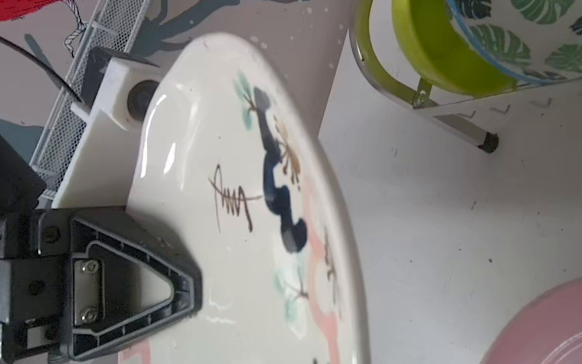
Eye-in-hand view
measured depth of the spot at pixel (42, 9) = 71.7 centimetres.
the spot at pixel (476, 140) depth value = 33.9 centimetres.
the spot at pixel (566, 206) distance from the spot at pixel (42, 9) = 75.4 centimetres.
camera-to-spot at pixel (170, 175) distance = 21.1 centimetres.
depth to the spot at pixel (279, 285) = 13.8 centimetres.
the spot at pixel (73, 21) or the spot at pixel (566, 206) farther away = The spot at pixel (73, 21).
